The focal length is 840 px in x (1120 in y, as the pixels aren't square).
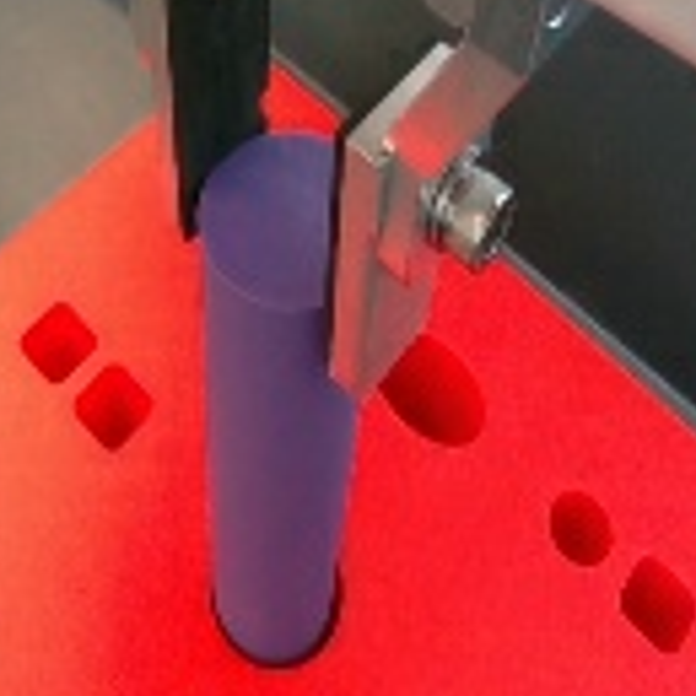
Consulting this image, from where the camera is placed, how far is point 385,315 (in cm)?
13.3

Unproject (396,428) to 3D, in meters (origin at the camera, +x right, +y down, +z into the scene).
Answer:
(0.014, 0.018, 0.250)

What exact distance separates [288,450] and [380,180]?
59mm

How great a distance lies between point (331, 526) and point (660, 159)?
176 mm

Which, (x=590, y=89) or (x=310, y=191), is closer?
(x=310, y=191)

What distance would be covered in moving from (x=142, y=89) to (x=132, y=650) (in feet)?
0.739

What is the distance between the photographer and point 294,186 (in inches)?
6.02

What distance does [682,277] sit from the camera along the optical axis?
31.8 centimetres

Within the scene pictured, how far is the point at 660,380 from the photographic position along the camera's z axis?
1.115 feet

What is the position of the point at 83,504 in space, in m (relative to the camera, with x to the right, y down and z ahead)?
(-0.072, 0.032, 0.222)

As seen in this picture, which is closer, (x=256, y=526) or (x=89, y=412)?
(x=256, y=526)

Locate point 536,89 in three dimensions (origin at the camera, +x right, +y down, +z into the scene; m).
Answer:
(0.067, -0.070, 0.320)

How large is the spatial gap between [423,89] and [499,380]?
0.498 ft

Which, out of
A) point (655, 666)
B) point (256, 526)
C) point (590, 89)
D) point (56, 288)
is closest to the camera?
point (256, 526)

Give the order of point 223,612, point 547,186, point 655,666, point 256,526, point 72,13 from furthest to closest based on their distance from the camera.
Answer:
1. point 72,13
2. point 547,186
3. point 655,666
4. point 223,612
5. point 256,526

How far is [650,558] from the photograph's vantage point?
0.244 meters

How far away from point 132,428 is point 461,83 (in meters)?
0.167

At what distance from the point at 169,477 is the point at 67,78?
0.654ft

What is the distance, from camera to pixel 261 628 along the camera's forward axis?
203 mm

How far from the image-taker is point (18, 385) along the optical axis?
0.773 ft

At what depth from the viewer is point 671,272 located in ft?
1.051

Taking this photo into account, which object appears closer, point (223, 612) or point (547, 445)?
point (223, 612)

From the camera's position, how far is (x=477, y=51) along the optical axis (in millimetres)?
119
